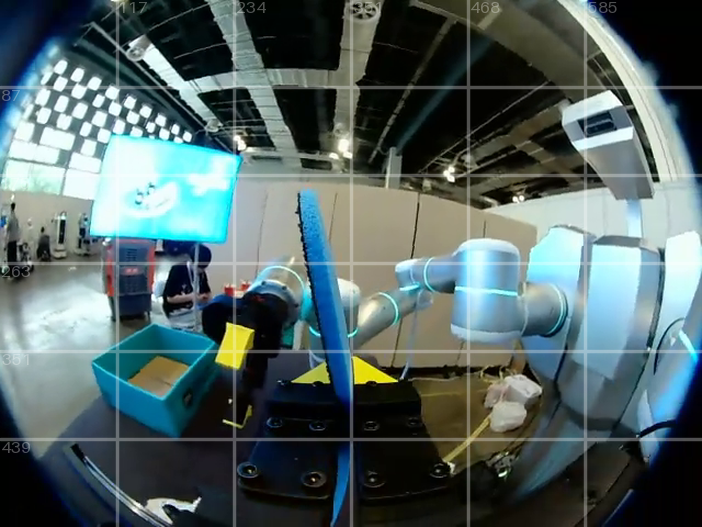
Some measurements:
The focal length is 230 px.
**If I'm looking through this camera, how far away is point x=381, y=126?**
About 20.2ft.

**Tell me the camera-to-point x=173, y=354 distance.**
About 2.1ft.

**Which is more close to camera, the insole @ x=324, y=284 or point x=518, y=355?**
The insole @ x=324, y=284.

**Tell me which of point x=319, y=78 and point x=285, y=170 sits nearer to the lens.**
Point x=319, y=78.

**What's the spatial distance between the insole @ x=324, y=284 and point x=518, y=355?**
About 10.5ft.

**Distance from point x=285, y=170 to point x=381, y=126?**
About 13.3ft.

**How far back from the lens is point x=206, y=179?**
About 4.1ft.

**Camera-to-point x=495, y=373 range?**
About 7.4ft.

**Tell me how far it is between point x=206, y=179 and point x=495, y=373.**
About 11.5ft.

